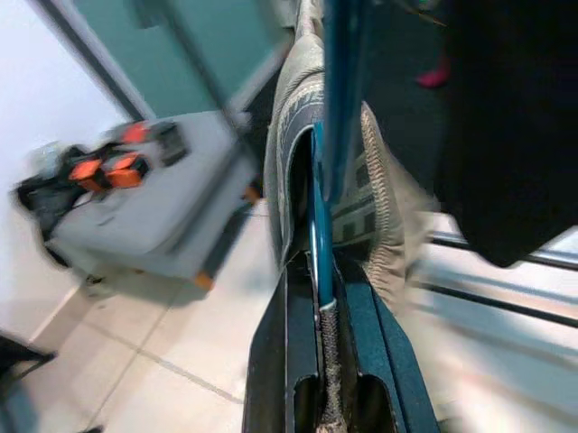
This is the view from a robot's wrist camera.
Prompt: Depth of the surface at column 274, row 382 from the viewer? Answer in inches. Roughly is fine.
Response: 3 in

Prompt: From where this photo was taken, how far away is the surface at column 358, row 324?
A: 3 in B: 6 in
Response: A: 3 in

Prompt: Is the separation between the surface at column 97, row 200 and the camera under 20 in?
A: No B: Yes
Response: A: No

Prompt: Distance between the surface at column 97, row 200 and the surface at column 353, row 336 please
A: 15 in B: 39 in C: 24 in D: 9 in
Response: B: 39 in

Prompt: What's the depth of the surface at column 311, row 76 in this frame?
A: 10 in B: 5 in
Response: B: 5 in

